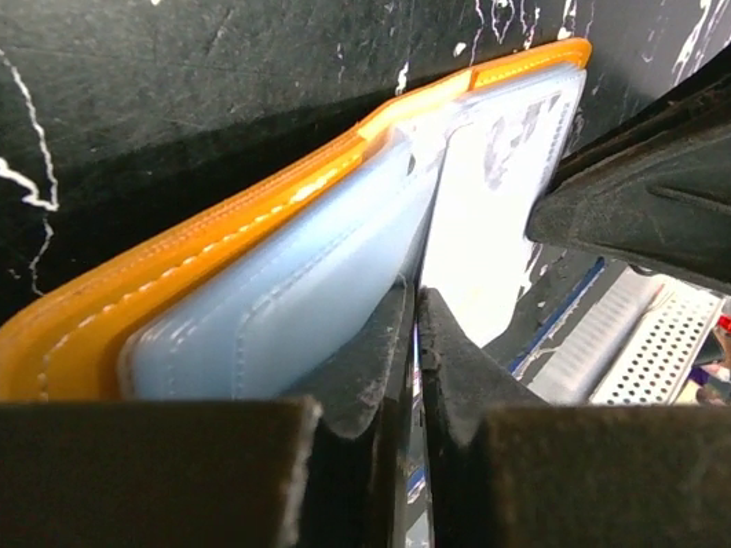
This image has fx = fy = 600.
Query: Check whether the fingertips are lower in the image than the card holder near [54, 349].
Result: No
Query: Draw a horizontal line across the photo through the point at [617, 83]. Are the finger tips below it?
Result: Yes
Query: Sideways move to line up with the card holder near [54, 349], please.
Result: Left 1.5 inches
